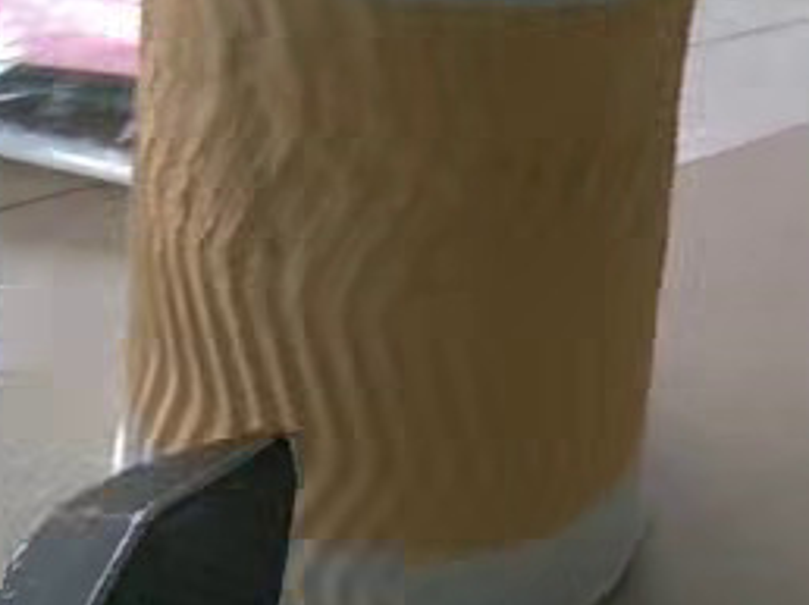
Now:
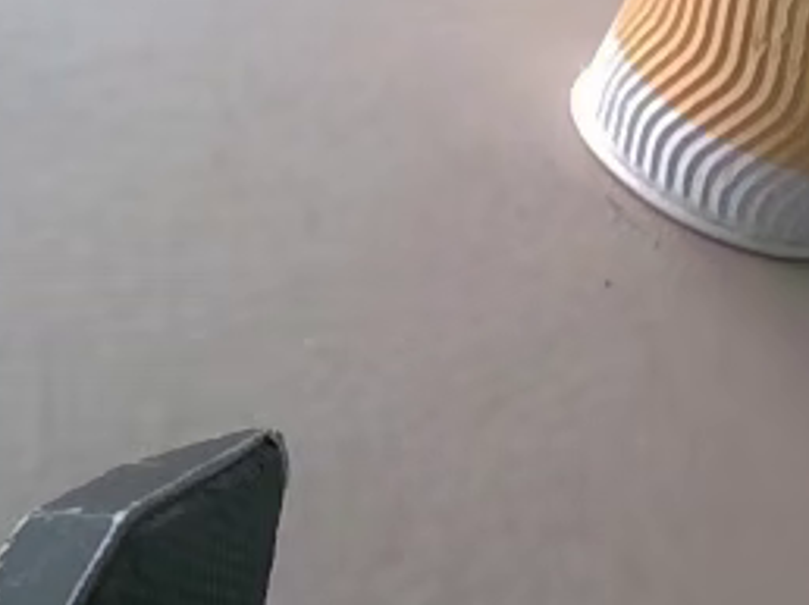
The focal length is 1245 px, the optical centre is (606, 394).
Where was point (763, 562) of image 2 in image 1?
out of view
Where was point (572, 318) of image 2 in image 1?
out of view
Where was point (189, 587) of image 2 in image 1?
on the gripper
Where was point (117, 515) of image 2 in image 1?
on the gripper
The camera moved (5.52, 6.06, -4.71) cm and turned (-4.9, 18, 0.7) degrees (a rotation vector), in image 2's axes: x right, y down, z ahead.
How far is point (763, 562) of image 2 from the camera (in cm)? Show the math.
In image 1: out of view, so can't triangulate
Depth ≈ 19.9 cm
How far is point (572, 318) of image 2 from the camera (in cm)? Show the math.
In image 1: out of view, so can't triangulate
Depth ≈ 23.0 cm
